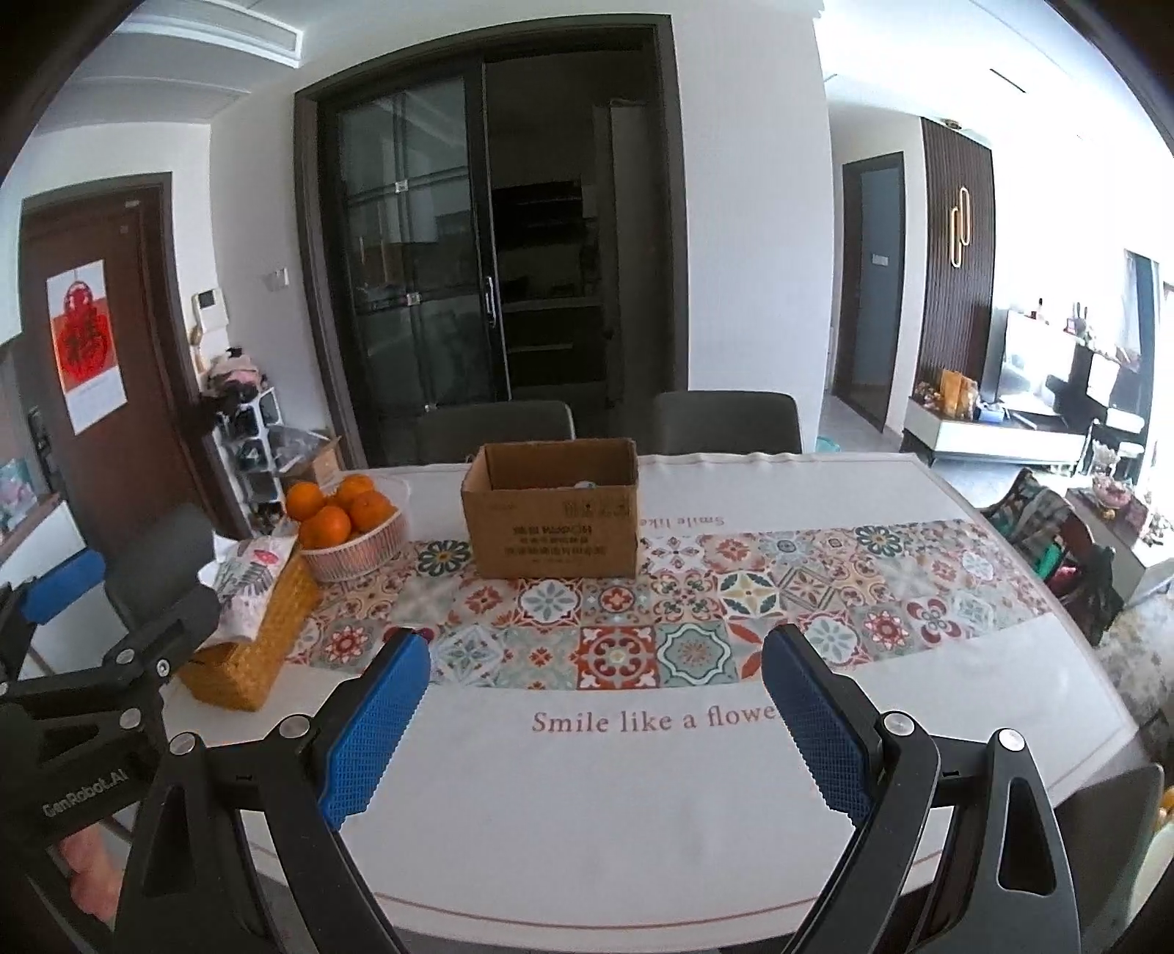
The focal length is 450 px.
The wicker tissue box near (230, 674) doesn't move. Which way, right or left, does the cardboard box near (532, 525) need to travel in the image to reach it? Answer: left
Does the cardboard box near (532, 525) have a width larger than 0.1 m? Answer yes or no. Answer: yes
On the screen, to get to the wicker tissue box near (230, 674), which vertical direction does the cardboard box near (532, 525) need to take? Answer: down
